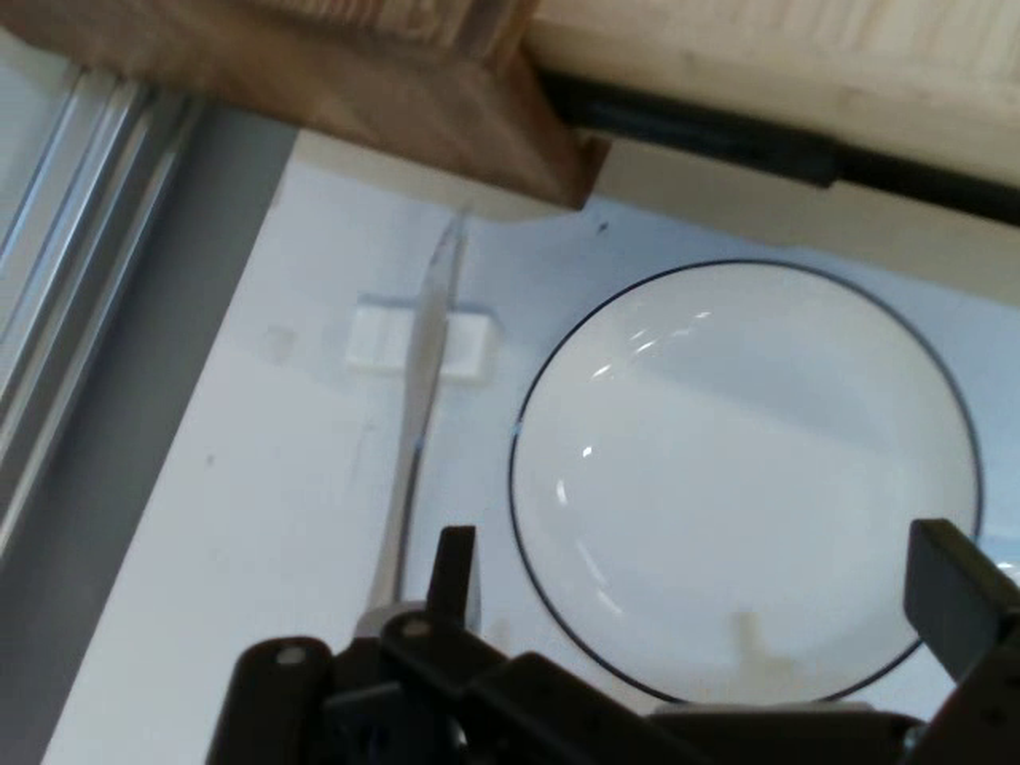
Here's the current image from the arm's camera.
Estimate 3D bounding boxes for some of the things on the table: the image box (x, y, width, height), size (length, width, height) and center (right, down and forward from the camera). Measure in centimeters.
white plate: [510, 263, 470, 440]; [17.8, 17.1, 2.7]; [9.0, 4.0, 40.1] cm

